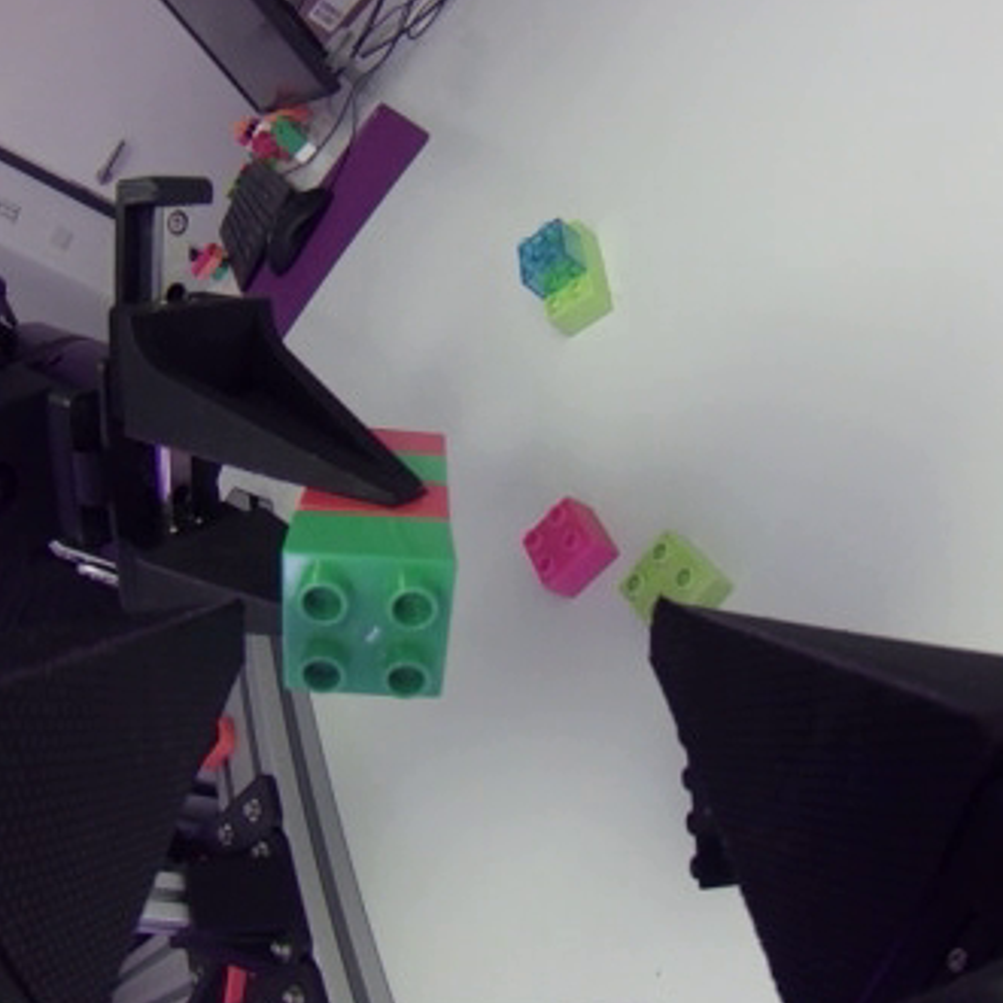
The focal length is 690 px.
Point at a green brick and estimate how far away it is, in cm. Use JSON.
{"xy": [366, 563], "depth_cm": 12.0}
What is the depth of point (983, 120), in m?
0.21
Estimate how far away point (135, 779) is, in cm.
7.0
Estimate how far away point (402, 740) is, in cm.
35.2
